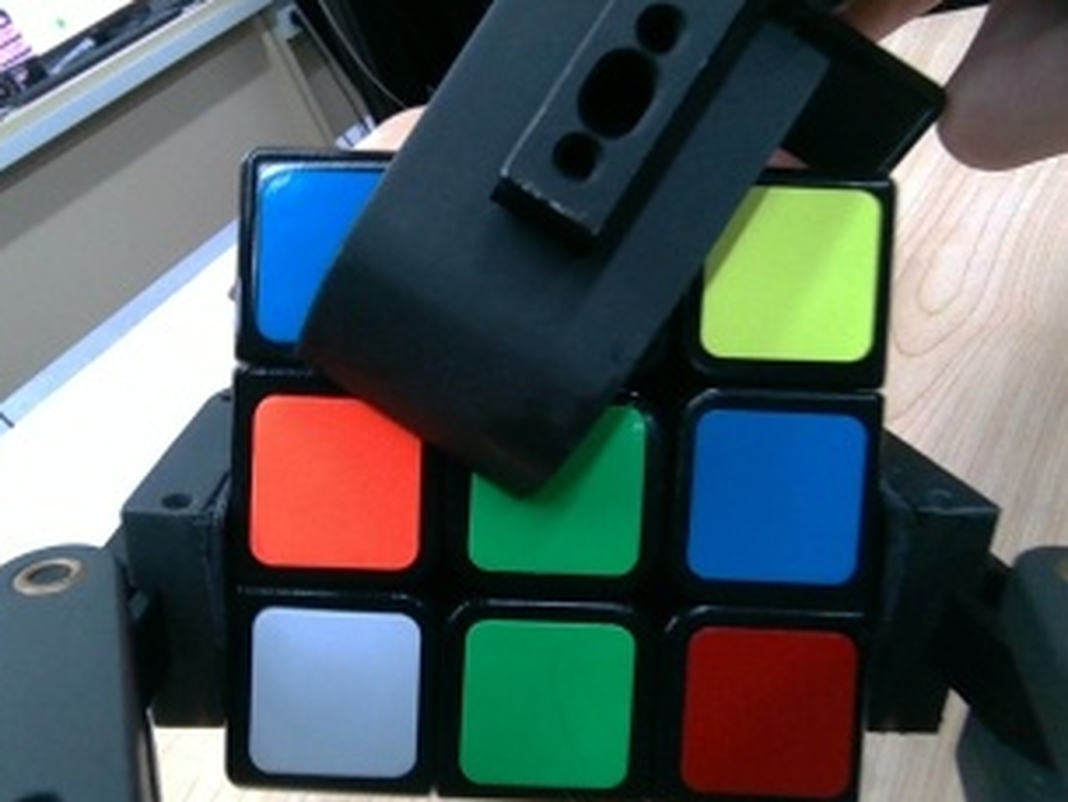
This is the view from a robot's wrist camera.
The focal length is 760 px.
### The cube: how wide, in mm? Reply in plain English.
Close to 16 mm.

